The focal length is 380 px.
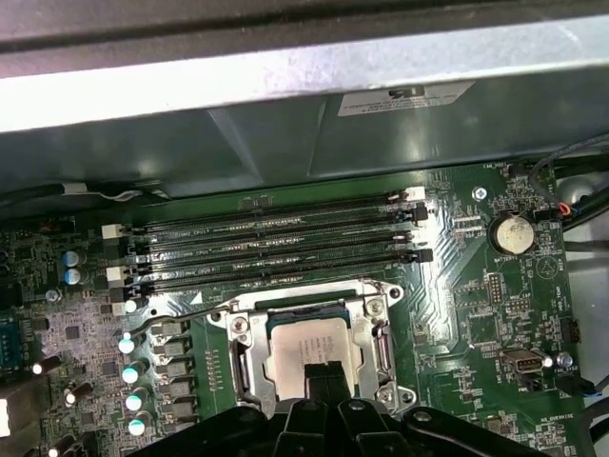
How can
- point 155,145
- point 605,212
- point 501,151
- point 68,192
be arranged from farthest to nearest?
point 605,212, point 501,151, point 68,192, point 155,145

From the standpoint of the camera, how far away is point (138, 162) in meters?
0.133

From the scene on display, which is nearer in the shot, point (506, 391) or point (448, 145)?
point (448, 145)

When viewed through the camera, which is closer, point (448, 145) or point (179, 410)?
point (448, 145)

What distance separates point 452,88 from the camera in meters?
0.086

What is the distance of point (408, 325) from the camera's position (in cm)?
20.0

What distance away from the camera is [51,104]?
49 mm

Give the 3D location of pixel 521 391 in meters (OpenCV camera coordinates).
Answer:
(0.118, 0.086, 0.202)

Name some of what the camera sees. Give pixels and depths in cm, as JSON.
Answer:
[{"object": "silvery cpu cover", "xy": [383, 353], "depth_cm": 19.2}, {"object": "green motherboard", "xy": [477, 315], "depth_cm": 20.1}]

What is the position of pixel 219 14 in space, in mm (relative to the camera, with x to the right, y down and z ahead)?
(-11, -28, 48)

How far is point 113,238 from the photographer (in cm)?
17.8

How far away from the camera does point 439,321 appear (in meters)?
0.200

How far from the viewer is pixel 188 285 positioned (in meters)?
0.196

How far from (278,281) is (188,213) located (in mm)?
58

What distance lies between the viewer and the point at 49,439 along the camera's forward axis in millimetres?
192

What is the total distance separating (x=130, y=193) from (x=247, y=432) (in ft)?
0.405

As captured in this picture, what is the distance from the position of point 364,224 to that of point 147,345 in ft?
0.425

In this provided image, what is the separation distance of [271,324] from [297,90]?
157 mm
